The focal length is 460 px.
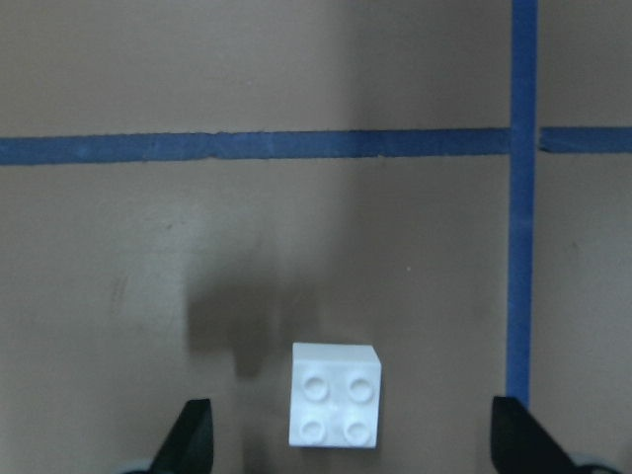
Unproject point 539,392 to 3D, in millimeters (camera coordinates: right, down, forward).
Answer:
(94, 65, 194)

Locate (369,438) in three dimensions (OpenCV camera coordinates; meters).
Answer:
(0.019, 0.073, 0.168)

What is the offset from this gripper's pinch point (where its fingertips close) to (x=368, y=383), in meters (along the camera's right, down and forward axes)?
(0.006, -0.005, 0.007)

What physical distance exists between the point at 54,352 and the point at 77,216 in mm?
56

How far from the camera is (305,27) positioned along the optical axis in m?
0.17

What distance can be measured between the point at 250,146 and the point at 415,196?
6.8cm

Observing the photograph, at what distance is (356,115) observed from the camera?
0.585 feet

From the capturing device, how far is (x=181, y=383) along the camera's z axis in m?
0.19

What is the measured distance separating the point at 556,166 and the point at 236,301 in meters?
0.14

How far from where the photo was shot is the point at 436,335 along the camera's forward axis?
7.44 inches

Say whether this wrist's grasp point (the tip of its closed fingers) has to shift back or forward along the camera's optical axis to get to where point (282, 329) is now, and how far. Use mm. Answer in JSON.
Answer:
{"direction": "forward", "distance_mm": 27}

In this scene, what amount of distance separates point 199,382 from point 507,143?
0.515 ft

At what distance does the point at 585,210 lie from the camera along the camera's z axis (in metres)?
0.19

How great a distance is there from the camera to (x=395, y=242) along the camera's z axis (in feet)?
0.60

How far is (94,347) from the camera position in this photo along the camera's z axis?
18.4cm

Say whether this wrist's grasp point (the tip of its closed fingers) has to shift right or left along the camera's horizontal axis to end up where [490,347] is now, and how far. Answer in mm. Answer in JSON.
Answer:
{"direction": "right", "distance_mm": 59}

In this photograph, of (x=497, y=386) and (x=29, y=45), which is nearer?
(x=29, y=45)

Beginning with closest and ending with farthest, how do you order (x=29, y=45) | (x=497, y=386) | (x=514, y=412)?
1. (x=514, y=412)
2. (x=29, y=45)
3. (x=497, y=386)

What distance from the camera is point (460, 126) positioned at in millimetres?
180

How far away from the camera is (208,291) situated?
0.18 metres

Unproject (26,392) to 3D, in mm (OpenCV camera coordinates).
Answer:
(-118, 62, 185)

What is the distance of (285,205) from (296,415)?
0.259ft

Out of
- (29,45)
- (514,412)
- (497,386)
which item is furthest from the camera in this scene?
(497,386)

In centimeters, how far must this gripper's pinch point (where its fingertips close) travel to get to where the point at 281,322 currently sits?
4.5

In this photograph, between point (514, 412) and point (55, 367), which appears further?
point (55, 367)

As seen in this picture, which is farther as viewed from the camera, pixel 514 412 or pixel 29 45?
pixel 29 45

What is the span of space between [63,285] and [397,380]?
5.52 inches
